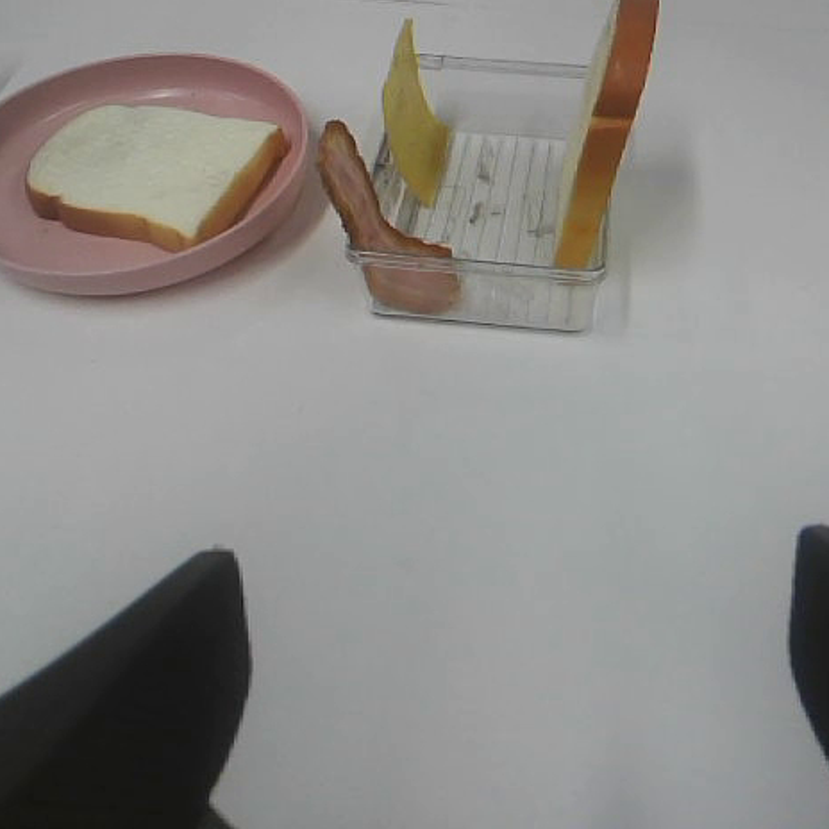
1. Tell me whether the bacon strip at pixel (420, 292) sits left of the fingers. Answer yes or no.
yes
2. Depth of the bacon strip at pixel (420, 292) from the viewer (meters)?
0.463
